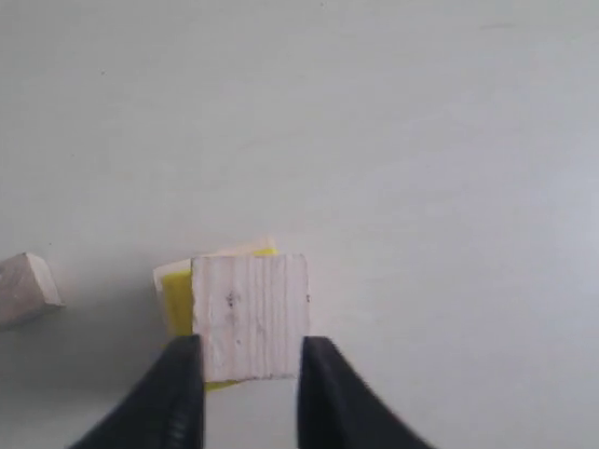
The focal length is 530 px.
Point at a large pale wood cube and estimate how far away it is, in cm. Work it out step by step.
Position in the image: (249, 298)
Endpoints: (249, 255), (253, 377)
Size in pixels = √((253 − 249)² + (377 − 255)²) = 122 px
Real size ≈ 4.6 cm
Distance from the camera = focal length × real size ÷ size in pixels = 530 × 4.6 ÷ 122 = 20.0 cm
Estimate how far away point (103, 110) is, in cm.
41.4
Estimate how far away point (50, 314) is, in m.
0.386
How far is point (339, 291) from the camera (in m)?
0.407
